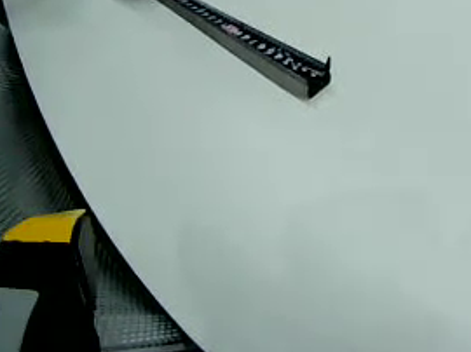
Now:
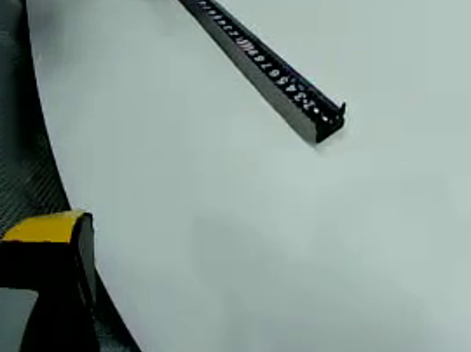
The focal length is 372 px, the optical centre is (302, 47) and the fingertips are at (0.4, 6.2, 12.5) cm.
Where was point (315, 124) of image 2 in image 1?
[306, 80]
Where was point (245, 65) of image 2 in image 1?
[232, 45]
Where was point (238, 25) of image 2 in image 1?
[221, 14]
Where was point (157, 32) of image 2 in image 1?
[143, 31]
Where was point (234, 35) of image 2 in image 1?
[218, 23]
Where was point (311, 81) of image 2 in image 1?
[295, 47]
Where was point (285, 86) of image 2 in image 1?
[273, 55]
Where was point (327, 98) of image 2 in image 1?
[312, 58]
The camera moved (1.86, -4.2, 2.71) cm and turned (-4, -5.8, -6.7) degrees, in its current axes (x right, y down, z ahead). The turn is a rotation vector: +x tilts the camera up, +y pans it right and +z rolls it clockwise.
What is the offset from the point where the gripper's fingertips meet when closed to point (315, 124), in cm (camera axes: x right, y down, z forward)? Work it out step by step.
Same point in image 1: (306, 80)
Lens distortion: small
Corrected for the turn = (306, 80) rotated by (4, 5.8, 6.7) degrees = (341, 57)
Parallax in y = 57 − 124 = -67 px
Pixels from centre = 57 − 47 = 10 px
Depth = (focal length × move down − pixels from centre × move ahead) / parallax = (372 × (-4.2) − 10 × 2.71) / (-67) = (-1562.4 − 27.1) / (-67) = -1589.5 / (-67) = 23.7 cm
Right of the camera = (x − centre x) × depth / focal length = (315 − 302) × 23.7 / 372 = 0.8 cm
Down from the camera = (y − centre y) × depth / focal length = (124 − 47) × 23.7 / 372 = 4.9 cm
From the fingertips = (right, down, depth) − fingertips = (0.8, 4.9, 23.7) − (0.4, 6.2, 12.5) = (0.4, -1.3, 11.2) cm
Between the fingers? no
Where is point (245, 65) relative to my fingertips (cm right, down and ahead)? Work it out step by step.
Same point in image 1: (232, 45)
Lens distortion: small
Corrected for the turn = (232, 45) rotated by (4, 5.8, 6.7) degrees = (272, 13)
Parallax in y = 13 − 65 = -52 px
Pixels from centre = 13 − 47 = -34 px
Depth = (focal length × move down − pixels from centre × move ahead) / parallax = (372 × (-4.2) − (-34) × 2.71) / (-52) = (-1562.4 − (-92.14)) / (-52) = -1470.26 / (-52) = 28.3 cm
Right of the camera = (x − centre x) × depth / focal length = (245 − 302) × 28.3 / 372 = -4.3 cm
Down from the camera = (y − centre y) × depth / focal length = (65 − 47) × 28.3 / 372 = 1.4 cm
From the fingertips = (right, down, depth) − fingertips = (-4.3, 1.4, 28.3) − (0.4, 6.2, 12.5) = (-4.7, -4.8, 15.8) cm
Between the fingers? no
